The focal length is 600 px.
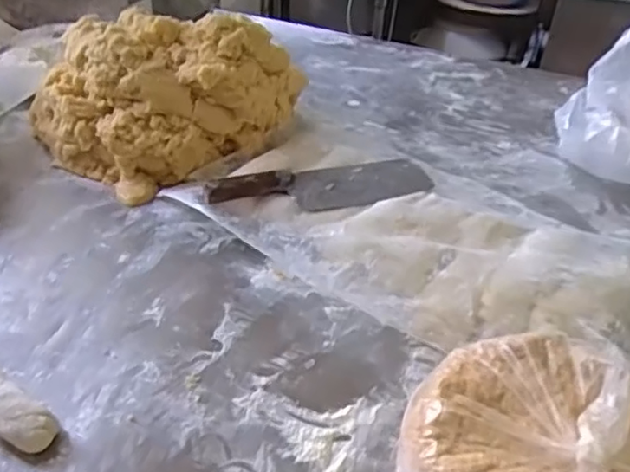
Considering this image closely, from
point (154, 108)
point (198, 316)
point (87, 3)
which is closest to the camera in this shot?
point (198, 316)

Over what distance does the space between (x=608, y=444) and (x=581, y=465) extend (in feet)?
0.09

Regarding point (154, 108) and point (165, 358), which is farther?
point (154, 108)

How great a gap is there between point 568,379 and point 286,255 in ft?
1.05

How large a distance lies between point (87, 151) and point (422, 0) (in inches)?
78.53

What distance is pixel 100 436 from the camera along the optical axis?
1.753ft

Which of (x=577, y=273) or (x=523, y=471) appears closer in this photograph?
(x=523, y=471)

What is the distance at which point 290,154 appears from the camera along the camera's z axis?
32.52 inches

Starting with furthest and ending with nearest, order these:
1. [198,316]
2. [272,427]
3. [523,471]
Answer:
[198,316]
[272,427]
[523,471]

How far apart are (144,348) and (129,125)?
0.33 meters

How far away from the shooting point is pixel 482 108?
110.5 cm

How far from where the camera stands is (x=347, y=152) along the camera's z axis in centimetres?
86.4

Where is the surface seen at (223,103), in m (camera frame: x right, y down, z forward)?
(-0.129, -0.184, 0.824)

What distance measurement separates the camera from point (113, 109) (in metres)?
0.80

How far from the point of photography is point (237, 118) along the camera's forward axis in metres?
0.85

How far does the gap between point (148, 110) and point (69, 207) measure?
172mm

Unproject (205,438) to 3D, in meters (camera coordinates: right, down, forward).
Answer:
(-0.100, 0.184, 0.544)

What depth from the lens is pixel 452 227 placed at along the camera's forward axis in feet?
2.44

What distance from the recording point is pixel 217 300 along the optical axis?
67.5 centimetres

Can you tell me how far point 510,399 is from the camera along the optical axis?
49.8cm

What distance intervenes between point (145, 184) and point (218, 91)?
0.542 ft

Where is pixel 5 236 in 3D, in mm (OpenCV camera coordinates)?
(-400, 0, 740)

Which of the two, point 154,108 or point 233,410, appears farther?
point 154,108
